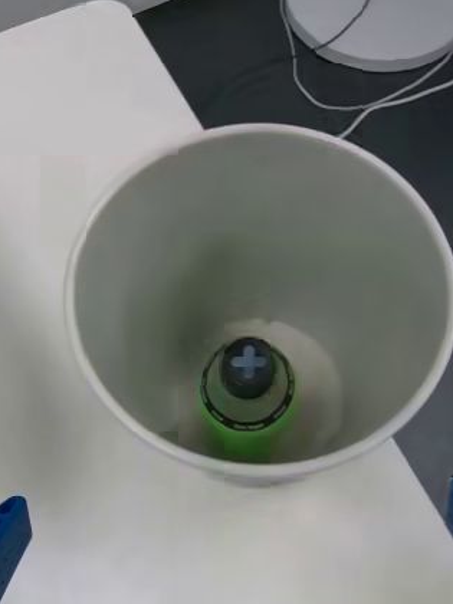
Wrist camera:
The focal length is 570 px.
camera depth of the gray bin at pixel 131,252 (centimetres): 37.0
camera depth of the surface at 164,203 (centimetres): 36.8
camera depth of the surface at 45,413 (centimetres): 51.0
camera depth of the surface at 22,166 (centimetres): 63.4
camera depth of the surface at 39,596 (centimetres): 44.1
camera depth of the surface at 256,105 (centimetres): 164.5
